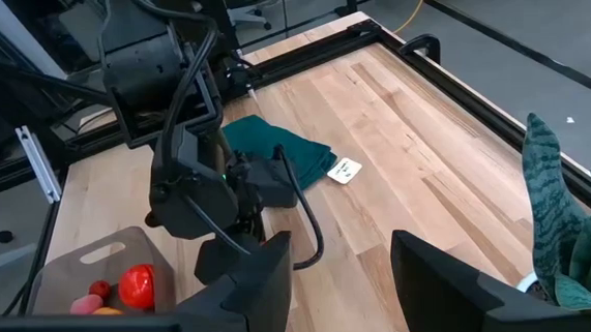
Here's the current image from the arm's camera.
Q1. Is the potted plant at (x=585, y=244) located on the left relative to the gripper in this image?
A. No
B. Yes
A1. A

Q2. Which direction, up or down in its own view, must the hand go to point right at the potted plant at (x=585, y=244)?
A. up
B. down
A2. B

Q3. Distance the end effector must still advance to draw even with the potted plant at (x=585, y=244)?
A. 312 millimetres
B. 101 millimetres
C. 177 millimetres
A3. B

Q4. Estimate how far from the lens the small white tag at (x=344, y=172) is.
A. 4380 millimetres
B. 1056 millimetres
C. 518 millimetres
D. 2151 millimetres
A4. C

